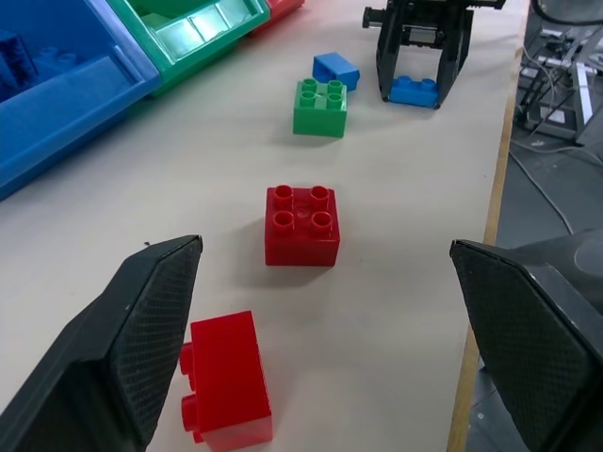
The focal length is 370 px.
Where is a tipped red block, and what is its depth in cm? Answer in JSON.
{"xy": [227, 390], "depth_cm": 10.4}
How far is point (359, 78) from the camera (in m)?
0.26
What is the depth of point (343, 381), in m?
0.13
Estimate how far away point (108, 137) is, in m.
0.22
